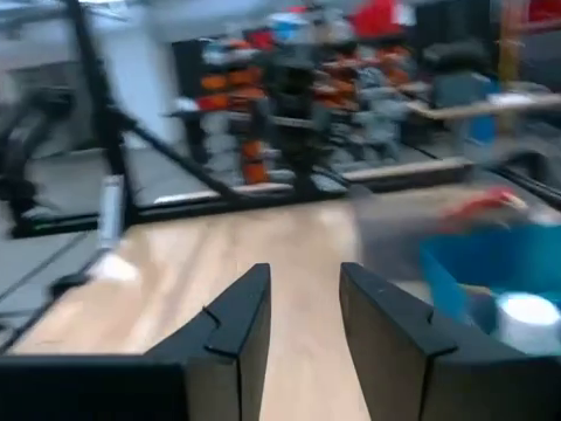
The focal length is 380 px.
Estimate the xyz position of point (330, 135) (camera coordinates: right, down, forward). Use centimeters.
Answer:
(7.1, -10.9, 55.1)

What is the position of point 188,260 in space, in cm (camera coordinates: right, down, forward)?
(-14.2, 7.7, 57.8)

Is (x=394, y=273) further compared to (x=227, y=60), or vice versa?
(x=227, y=60)

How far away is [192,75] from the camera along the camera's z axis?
4584 millimetres

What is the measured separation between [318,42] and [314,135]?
182.1 centimetres

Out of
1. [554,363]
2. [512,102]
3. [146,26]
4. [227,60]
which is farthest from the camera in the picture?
[146,26]

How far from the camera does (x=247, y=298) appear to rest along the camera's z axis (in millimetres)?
80

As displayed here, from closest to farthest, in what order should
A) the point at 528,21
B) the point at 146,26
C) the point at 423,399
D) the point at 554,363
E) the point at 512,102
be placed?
the point at 554,363 < the point at 423,399 < the point at 512,102 < the point at 528,21 < the point at 146,26

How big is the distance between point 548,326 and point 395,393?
0.603ft

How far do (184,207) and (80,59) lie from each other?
0.328 meters

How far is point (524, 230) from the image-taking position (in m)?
0.400

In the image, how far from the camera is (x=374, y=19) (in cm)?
210.8

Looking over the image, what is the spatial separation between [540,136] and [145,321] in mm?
3380

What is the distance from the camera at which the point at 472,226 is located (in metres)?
0.414

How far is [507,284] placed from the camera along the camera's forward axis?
41.3 cm

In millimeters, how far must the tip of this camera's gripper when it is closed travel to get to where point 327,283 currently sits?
363

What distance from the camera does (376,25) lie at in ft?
6.928

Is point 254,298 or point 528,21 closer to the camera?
point 254,298

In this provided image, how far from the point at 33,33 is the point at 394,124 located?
456.8 centimetres

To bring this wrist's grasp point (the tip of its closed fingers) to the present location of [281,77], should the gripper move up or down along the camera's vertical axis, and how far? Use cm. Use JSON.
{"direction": "up", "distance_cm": 21.1}

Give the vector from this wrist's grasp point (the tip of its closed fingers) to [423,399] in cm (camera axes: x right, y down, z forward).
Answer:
(1.6, 1.1, -4.8)

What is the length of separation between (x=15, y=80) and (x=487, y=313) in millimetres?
5704

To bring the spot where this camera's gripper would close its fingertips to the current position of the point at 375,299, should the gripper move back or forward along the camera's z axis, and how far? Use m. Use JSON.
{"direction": "back", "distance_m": 0.029}

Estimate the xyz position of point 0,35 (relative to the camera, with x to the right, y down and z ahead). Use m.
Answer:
(-3.331, -2.078, 4.348)

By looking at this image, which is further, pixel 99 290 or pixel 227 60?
pixel 227 60

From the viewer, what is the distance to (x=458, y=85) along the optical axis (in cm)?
214.0

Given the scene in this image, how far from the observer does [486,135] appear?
3965 millimetres
